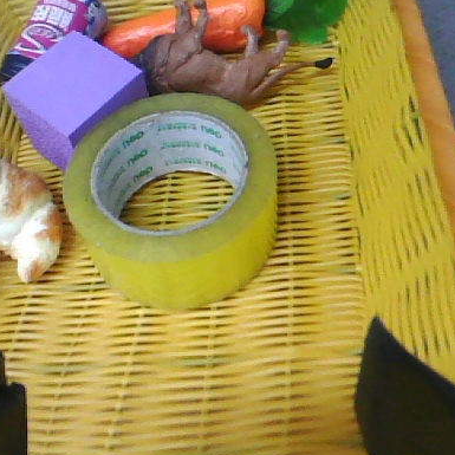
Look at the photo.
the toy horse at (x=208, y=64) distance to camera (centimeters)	35.9
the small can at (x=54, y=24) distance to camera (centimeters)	36.7
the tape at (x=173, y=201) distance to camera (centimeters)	35.2
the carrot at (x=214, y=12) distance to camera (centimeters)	37.6
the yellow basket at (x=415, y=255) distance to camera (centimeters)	25.4
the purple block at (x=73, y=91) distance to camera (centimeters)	32.5
